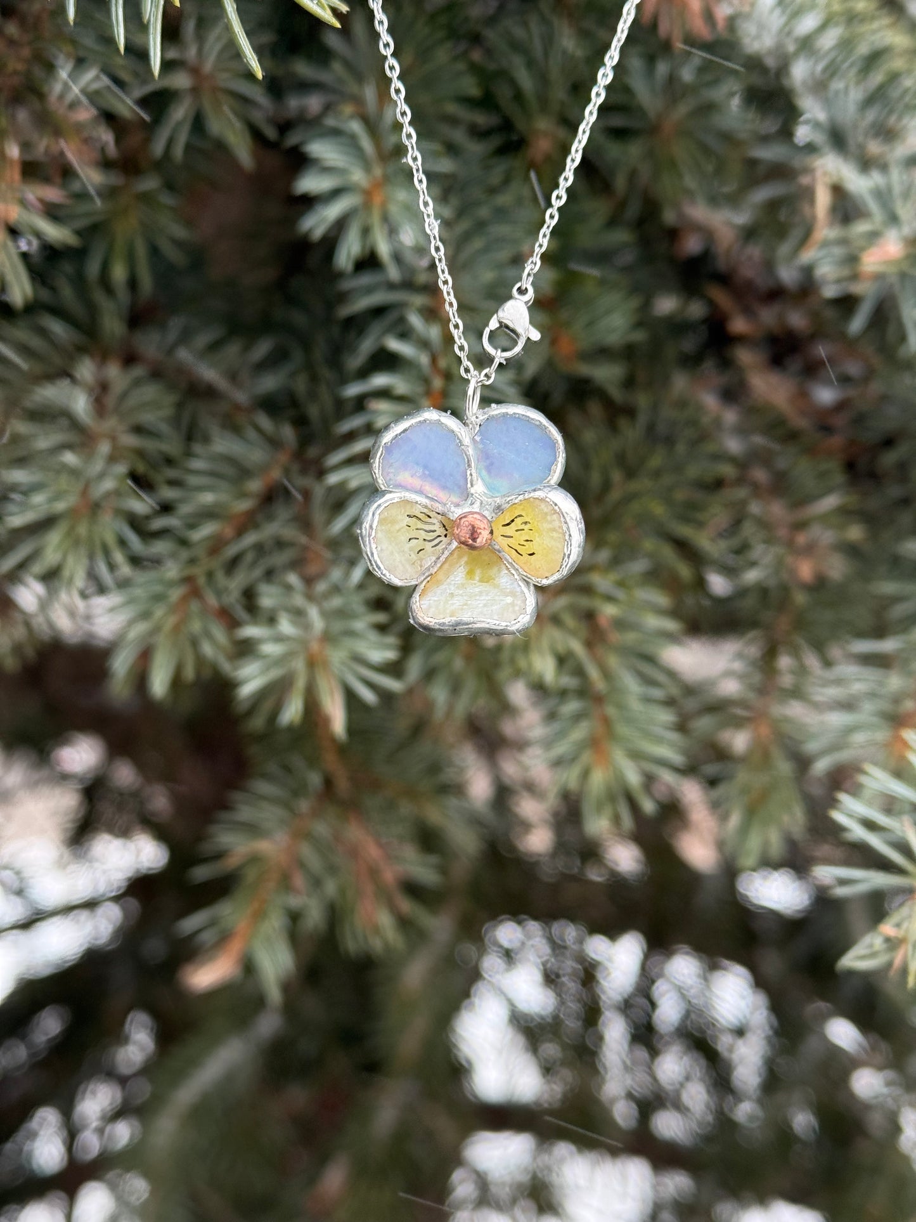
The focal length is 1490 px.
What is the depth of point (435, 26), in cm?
19.4
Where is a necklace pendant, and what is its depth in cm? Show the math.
Pixel: (471, 517)
Opposite edges: (477, 635), (532, 336)
Size in the image = sqrt((532 - 477)^2 + (635 - 336)^2) = 304 px
Actual size: about 4.1 cm
Distance = focal length * actual size / size in the image = 1490 * 4.1 / 304 = 20.1 cm
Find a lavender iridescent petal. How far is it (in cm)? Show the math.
Pixel: (426, 463)
Opposite edges: (388, 442), (466, 484)
Size in the image = sqrt((466 - 388)^2 + (484 - 442)^2) = 89 px
Actual size: about 1.2 cm
Distance = focal length * actual size / size in the image = 1490 * 1.2 / 89 = 20.1 cm
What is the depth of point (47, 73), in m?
0.18
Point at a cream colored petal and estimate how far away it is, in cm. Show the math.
Pixel: (473, 597)
Opposite edges: (413, 598), (535, 597)
Size in the image = sqrt((535 - 413)^2 + (598 - 597)^2) = 122 px
Actual size: about 1.6 cm
Distance = focal length * actual size / size in the image = 1490 * 1.6 / 122 = 19.5 cm
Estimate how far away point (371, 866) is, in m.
0.23
